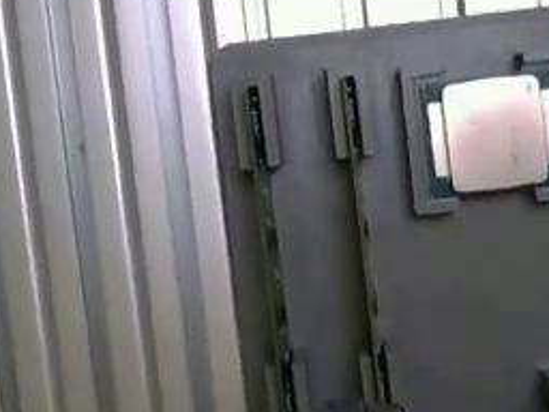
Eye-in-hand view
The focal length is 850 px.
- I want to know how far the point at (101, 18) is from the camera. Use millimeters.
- approximately 342 mm
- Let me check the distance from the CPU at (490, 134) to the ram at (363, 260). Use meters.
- approximately 0.07 m
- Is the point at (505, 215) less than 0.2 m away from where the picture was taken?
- no
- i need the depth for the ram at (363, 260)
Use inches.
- approximately 13 in
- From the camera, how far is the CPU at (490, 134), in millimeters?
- approximately 320 mm
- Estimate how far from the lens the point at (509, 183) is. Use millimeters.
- approximately 321 mm
